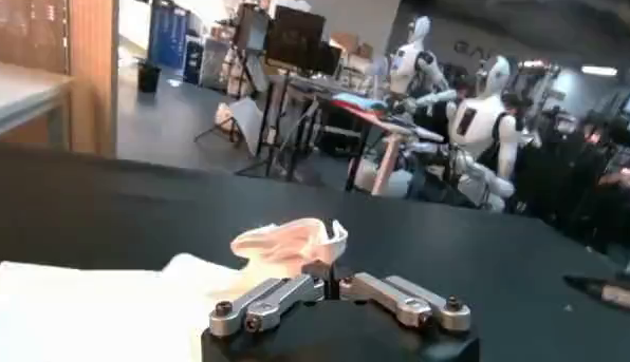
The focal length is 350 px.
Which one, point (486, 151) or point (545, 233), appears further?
point (486, 151)

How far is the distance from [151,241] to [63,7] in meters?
1.13

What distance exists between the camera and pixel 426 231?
594mm

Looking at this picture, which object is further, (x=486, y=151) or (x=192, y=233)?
(x=486, y=151)

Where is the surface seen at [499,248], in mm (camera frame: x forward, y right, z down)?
(610, 323, 119)

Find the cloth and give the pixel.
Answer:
(293,243)

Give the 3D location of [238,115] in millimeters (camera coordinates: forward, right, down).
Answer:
(3326, -730, -624)

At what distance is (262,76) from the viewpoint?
13.083 ft

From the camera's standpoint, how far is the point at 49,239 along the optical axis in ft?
1.11

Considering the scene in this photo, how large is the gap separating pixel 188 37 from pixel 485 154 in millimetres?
5681

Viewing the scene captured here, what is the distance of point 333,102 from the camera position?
2132 mm

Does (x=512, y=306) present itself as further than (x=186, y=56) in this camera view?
No

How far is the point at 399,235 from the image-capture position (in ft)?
1.81

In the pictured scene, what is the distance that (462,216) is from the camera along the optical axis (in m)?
0.71

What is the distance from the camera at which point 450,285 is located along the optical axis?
453 mm

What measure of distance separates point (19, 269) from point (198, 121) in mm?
4015

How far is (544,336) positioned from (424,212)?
304 millimetres

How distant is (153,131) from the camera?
3.40 meters
